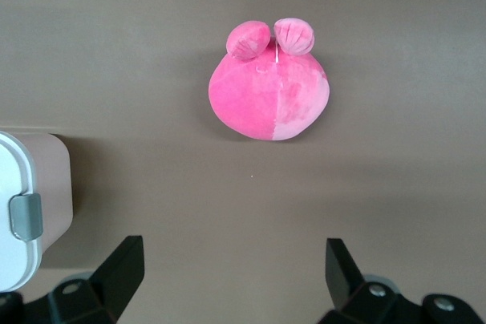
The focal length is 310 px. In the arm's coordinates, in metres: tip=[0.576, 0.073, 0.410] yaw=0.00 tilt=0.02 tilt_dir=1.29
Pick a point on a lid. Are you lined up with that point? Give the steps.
Lid: at (20, 204)
Going straight down, the gripper lands at: (249, 143)
Gap right in the image ≈ -0.309 m
Gap up in the image ≈ -0.059 m
Image right, in the arm's axes = (cos(yaw), sin(yaw)) = (cos(0.00), sin(0.00)) = (1.000, 0.000)
Image up, in the arm's axes = (-sin(yaw), cos(yaw)) = (0.000, 1.000)
Move = gap right × image right + gap up × image up = -0.309 × (1.000, 0.000) + (-0.059) × (0.000, 1.000) = (-0.309, -0.059) m
Goal = tip + move = (0.576, 0.073) + (-0.309, -0.059) = (0.267, 0.014) m
Length of the move = √((-0.309)² + (-0.059)²) = 0.315 m
Lined up (within 0.02 m)? 0.315 ≥ 0.02, so no
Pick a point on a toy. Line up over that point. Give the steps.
Toy: at (268, 87)
Going straight down, the gripper lands at: (249, 143)
Gap right in the image ≈ 0.028 m
Gap up in the image ≈ 0.096 m
Image right, in the arm's axes = (cos(yaw), sin(yaw)) = (cos(0.00), sin(0.00)) = (1.000, 0.000)
Image up, in the arm's axes = (-sin(yaw), cos(yaw)) = (0.000, 1.000)
Move = gap right × image right + gap up × image up = 0.028 × (1.000, 0.000) + 0.096 × (0.000, 1.000) = (0.028, 0.096) m
Goal = tip + move = (0.576, 0.073) + (0.028, 0.096) = (0.604, 0.169) m
Length of the move = √(0.028² + 0.096²) = 0.100 m
Already lined up (within 0.02 m)? 0.100 ≥ 0.02, so no
